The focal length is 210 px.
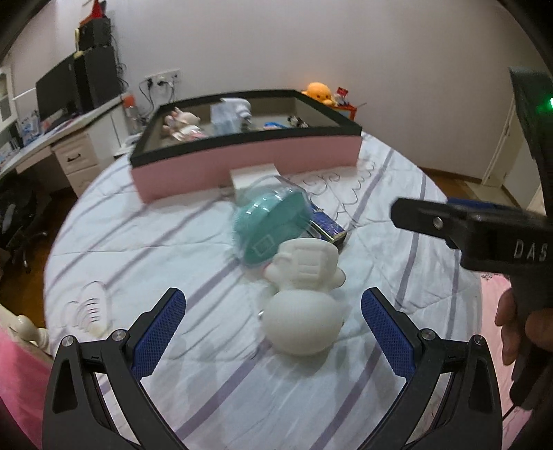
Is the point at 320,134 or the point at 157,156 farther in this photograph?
the point at 320,134

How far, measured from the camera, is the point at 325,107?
29.7 cm

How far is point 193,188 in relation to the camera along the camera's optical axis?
0.22 m

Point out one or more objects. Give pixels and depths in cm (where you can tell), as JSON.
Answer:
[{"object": "blue slim box", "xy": [327, 227], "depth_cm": 17.7}, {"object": "clear lid", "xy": [271, 225]}]

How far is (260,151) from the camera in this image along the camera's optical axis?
0.22 meters

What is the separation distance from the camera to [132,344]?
58mm

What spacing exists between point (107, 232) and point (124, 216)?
0.03 meters

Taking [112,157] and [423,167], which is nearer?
[112,157]

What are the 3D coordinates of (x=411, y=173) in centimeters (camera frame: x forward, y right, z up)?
(27.3, 21.9, 8.5)

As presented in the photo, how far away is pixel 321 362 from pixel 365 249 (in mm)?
104

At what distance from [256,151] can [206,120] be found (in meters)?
0.23

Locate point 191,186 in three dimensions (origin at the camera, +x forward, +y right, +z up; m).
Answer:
(0.221, -0.088, 0.046)

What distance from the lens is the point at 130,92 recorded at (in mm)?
950

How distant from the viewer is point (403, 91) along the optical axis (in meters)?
1.12

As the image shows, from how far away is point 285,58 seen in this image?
3.219 ft

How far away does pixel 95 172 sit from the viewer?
80.4 centimetres

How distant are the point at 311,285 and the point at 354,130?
8.39 inches

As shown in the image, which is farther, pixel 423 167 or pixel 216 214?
pixel 423 167
